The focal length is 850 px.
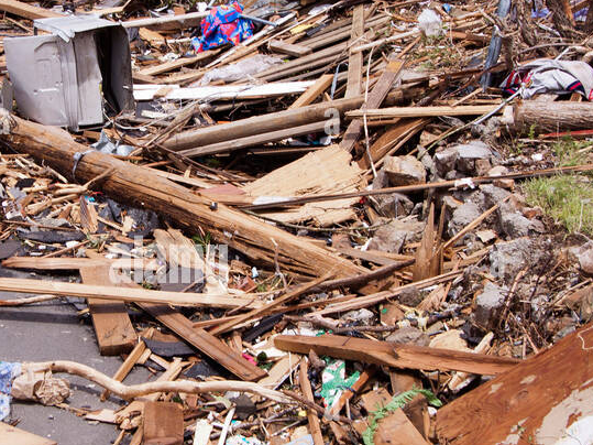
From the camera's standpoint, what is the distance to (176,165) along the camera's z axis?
7496 mm

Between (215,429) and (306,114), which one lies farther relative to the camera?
(306,114)

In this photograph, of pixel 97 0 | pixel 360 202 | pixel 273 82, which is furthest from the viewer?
pixel 97 0

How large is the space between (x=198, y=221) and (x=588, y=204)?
2.58m

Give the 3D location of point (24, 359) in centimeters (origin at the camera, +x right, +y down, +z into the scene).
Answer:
(-163, 82, 490)

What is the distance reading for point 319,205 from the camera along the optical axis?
268 inches

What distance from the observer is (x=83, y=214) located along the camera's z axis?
6678 mm

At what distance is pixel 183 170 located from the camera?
748 cm

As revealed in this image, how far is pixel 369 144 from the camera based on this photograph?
7505 mm

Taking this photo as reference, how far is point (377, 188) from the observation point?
6.85 m

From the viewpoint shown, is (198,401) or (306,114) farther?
(306,114)

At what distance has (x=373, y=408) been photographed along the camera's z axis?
454cm

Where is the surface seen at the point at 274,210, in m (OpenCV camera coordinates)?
(-0.18, -0.08, 6.78)

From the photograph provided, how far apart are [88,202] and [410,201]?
2.53 metres

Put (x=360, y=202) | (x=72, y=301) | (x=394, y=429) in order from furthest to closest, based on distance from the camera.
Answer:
1. (x=360, y=202)
2. (x=72, y=301)
3. (x=394, y=429)

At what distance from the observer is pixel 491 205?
603 centimetres

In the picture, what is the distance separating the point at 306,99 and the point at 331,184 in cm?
159

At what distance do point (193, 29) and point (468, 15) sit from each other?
13.6 ft

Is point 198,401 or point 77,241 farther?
point 77,241

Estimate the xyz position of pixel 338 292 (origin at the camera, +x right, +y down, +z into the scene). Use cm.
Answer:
(26, 46, 563)

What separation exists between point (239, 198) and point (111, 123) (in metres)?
2.23

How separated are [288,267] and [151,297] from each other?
1.03 metres

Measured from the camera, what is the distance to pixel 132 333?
17.2 feet
